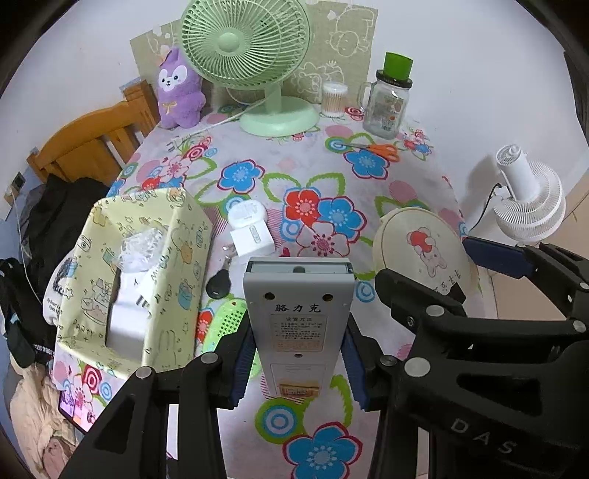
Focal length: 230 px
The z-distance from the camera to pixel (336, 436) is 18.7 cm.
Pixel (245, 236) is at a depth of 26.8 cm.
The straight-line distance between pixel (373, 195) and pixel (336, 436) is 33.4 cm.
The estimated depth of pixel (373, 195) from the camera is 33.0 cm.
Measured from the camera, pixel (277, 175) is 34.8 cm away.
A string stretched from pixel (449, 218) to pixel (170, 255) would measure 39.9 cm.
